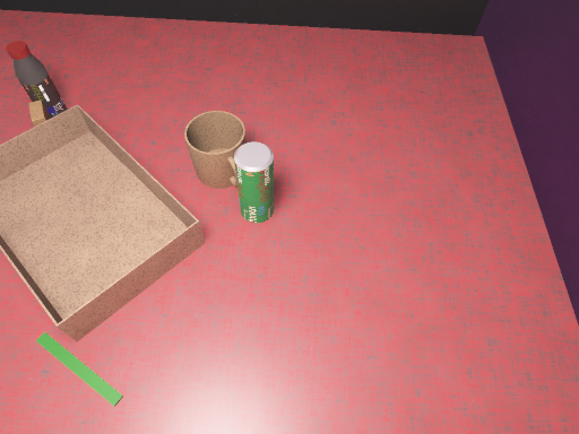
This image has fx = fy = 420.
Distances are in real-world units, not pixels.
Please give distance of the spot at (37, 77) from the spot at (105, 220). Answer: Around 10.7 in.
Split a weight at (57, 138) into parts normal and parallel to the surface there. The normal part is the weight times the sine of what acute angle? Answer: Around 0°.
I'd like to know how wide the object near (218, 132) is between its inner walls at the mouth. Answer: Around 3.4 in.
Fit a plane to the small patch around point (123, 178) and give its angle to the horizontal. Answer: Around 0°.
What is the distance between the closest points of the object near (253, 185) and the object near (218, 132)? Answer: Around 0.2 in.
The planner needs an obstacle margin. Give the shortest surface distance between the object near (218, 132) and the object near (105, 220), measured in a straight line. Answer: Around 2.6 in.
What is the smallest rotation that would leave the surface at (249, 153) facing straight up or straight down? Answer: Around 0°.
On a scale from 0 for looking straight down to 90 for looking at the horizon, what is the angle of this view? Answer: Around 33°.
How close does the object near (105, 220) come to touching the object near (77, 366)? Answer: Around 0.6 in.
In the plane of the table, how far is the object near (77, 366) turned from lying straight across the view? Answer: Around 33°.
